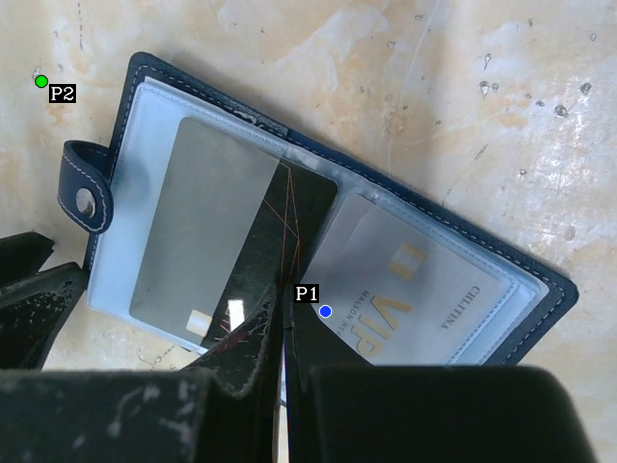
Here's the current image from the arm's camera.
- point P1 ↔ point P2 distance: 0.144 metres
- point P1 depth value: 0.147 metres
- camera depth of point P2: 0.163 metres
